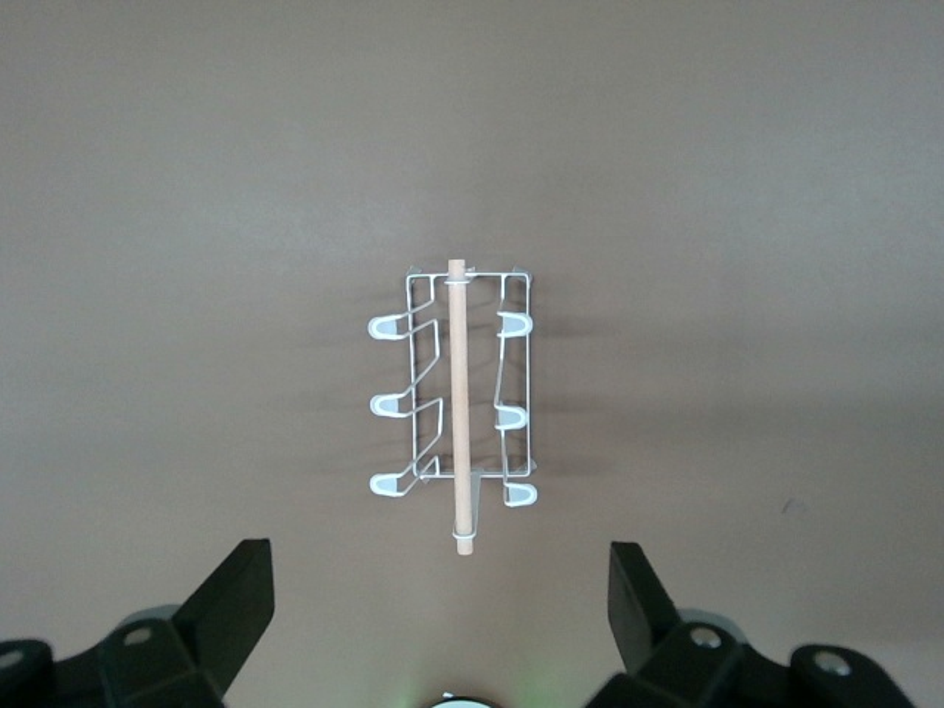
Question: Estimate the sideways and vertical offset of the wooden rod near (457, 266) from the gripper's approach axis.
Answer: 0.005 m to the left / 0.111 m up.

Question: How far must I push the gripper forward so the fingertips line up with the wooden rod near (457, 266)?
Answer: 0.297 m.

